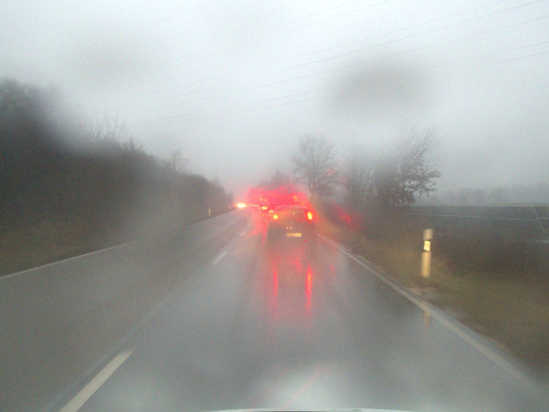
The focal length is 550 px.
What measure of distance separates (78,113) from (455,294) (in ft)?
79.1

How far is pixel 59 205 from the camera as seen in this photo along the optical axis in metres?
26.8

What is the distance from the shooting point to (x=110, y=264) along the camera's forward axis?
13955 millimetres

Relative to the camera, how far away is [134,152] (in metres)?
45.5

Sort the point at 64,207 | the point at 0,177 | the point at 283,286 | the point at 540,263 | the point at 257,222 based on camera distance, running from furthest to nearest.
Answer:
the point at 257,222
the point at 64,207
the point at 0,177
the point at 283,286
the point at 540,263

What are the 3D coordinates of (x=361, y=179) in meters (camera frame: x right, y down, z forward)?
(7.59, -2.24, 48.36)

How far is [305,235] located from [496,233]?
18.8ft

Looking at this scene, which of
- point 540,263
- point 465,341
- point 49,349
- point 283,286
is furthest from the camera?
point 283,286

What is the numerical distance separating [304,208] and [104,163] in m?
19.6

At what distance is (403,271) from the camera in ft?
40.0

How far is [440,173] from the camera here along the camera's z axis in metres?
33.3

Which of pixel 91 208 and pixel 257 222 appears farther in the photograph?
pixel 257 222

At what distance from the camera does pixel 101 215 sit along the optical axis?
32.6m

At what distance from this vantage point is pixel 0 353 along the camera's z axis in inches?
226

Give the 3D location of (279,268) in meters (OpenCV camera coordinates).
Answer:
(0.15, 1.90, 17.68)

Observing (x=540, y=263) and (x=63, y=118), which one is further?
(x=63, y=118)

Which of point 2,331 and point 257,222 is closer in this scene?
point 2,331

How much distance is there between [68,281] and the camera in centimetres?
1091

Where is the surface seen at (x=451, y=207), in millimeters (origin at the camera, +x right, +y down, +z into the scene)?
(3616, 34, 11247)

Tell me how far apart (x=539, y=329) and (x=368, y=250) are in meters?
11.1

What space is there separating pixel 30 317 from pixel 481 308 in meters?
6.46

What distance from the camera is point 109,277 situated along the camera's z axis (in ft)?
37.8

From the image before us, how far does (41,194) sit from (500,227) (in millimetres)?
18705
